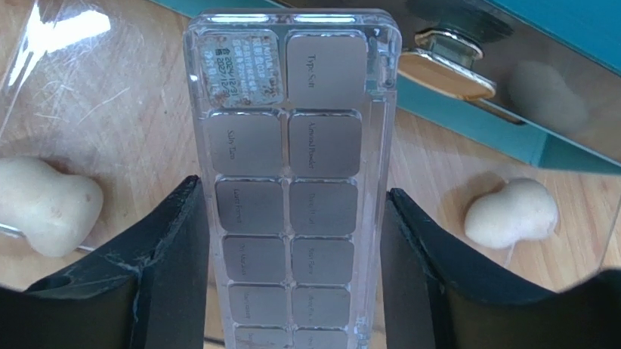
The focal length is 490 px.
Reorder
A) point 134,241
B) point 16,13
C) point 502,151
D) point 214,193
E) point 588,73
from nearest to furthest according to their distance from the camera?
point 134,241
point 214,193
point 588,73
point 16,13
point 502,151

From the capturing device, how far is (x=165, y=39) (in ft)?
0.850

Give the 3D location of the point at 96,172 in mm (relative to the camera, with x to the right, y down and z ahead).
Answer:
(-112, -1, 253)

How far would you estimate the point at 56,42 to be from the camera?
242 millimetres

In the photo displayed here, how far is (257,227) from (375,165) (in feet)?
0.125

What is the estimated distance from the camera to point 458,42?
6.47 inches

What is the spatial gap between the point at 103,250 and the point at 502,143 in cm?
29.2

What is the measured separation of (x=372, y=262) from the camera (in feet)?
0.491

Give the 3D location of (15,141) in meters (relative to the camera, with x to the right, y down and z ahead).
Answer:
(-0.148, -0.017, 0.240)

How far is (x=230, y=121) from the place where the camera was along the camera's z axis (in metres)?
0.123

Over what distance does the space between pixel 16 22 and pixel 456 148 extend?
264 mm

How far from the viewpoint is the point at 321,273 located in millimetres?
150

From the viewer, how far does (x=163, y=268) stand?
0.305 feet

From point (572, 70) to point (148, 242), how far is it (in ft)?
0.476

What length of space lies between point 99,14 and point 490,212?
261 mm

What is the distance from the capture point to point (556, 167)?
1.095ft

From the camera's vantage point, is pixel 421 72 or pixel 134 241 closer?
pixel 134 241

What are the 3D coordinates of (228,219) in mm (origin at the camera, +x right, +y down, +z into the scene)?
(-23, 13, 139)

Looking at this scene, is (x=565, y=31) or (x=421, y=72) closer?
(x=565, y=31)

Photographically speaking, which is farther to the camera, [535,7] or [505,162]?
[505,162]

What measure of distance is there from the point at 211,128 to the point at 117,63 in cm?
15.6

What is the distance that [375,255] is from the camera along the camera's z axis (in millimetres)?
149

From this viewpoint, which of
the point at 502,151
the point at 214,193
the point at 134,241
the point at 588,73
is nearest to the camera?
the point at 134,241
